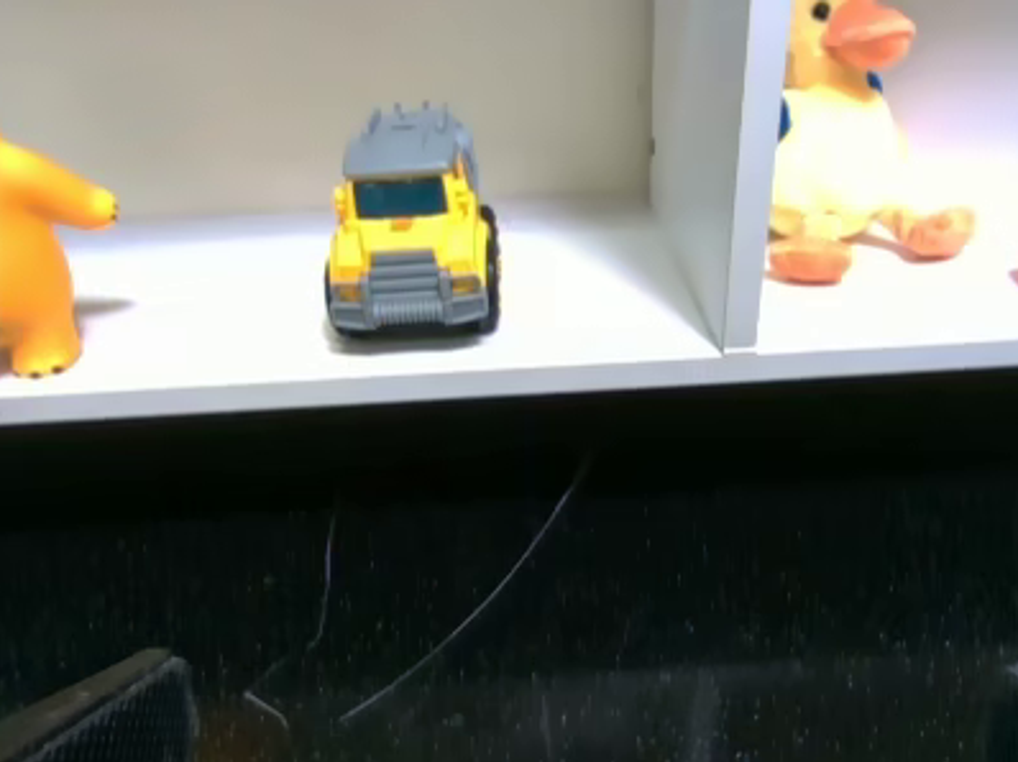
A point one quarter of the way from the yellow toy truck toward the yellow plush duck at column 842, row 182 lies on which side of the yellow toy truck, right or left?
Right

If the image is given a quarter turn counterclockwise, would the yellow plush duck end up above or below the yellow toy truck?
Above

